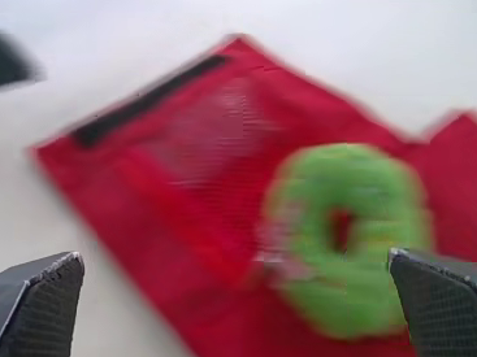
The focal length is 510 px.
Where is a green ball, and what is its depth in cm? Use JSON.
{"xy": [343, 292], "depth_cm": 18.1}
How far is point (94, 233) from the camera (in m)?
0.290
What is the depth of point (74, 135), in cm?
33.9
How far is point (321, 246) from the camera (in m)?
0.195
